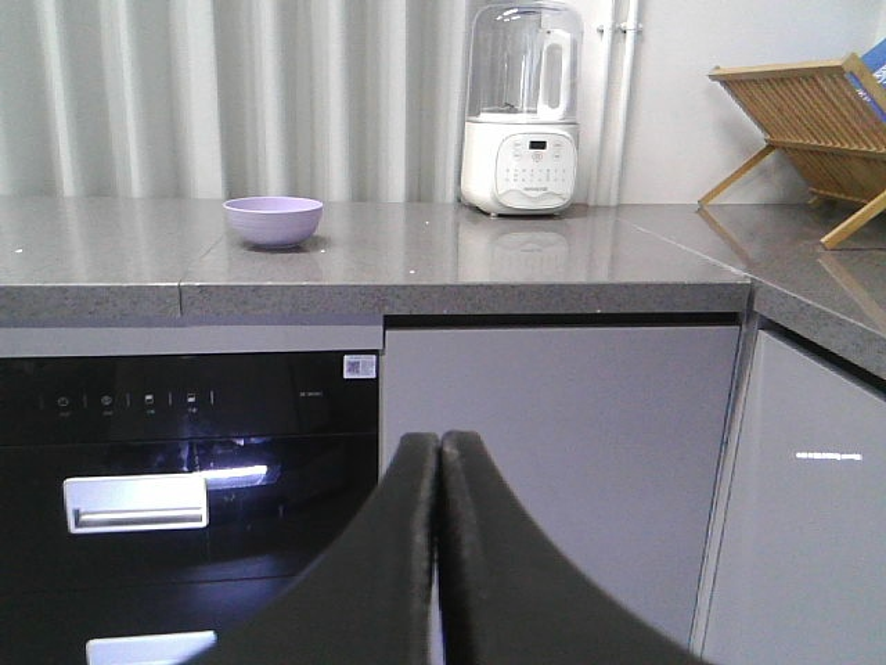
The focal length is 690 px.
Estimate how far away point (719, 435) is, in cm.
94.5
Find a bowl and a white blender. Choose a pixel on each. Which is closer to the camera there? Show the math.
Bowl: pixel (266, 220), depth ≈ 90.7 cm
White blender: pixel (521, 128), depth ≈ 120.9 cm
Depths: 90.7 < 120.9
Closer to the camera: bowl
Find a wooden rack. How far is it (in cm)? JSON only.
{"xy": [807, 107], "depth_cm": 117.4}
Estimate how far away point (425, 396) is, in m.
0.870
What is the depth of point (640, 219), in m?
1.295
